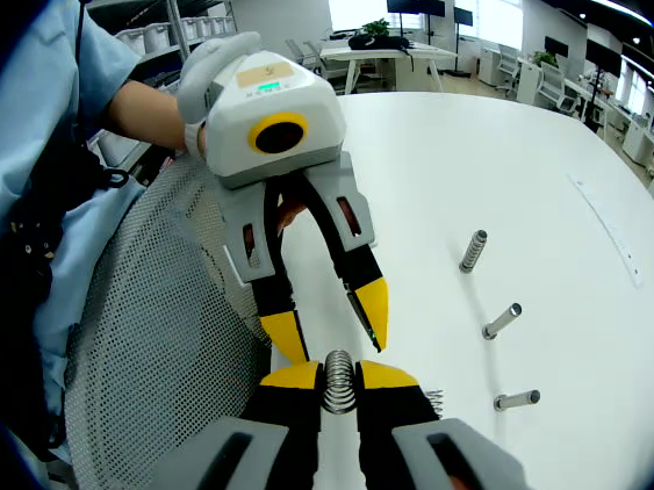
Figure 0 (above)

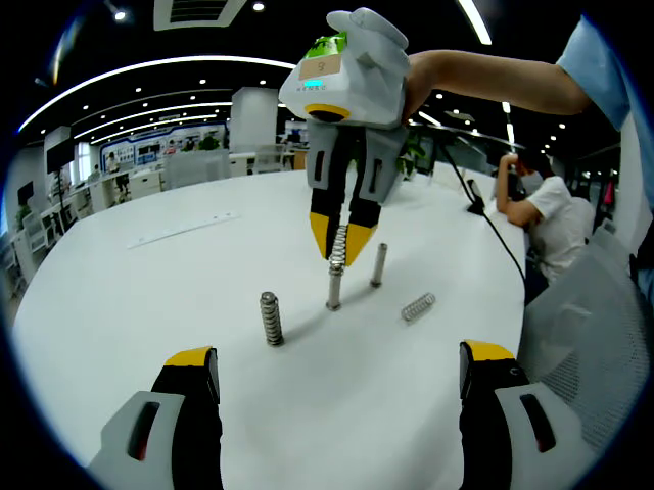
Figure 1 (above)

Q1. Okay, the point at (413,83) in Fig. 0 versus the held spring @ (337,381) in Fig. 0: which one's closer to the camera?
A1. That would be the held spring @ (337,381) in Fig. 0.

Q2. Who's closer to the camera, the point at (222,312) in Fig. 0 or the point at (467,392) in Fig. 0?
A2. The point at (467,392) in Fig. 0 is closest.

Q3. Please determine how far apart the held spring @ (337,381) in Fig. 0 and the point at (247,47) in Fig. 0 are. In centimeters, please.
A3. They're about 17.2cm apart.

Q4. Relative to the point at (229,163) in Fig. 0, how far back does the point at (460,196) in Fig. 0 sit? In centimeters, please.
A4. It's 20.6cm farther away.

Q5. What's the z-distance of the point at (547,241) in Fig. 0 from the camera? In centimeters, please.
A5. Maybe 24.4cm.

